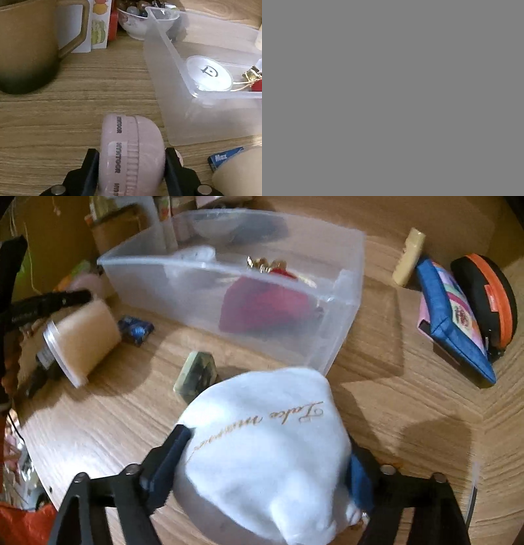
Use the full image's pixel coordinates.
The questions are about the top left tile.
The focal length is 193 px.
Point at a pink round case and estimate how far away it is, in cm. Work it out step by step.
Pixel: (132, 153)
Edges: (99, 159), (165, 163)
Apparent size = √((165 − 99)² + (163 − 159)²) = 66 px
Real size ≈ 3.3 cm
Distance = focal length × real size / apparent size = 193 × 3.3 / 66 = 9.7 cm
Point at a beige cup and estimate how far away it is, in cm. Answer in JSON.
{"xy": [254, 178], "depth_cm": 10.5}
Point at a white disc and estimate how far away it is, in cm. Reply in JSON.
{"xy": [209, 73], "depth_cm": 20.9}
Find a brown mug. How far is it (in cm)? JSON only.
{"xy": [20, 34], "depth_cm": 13.8}
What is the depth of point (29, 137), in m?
0.158
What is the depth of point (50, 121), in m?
0.174
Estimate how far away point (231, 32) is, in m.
0.257
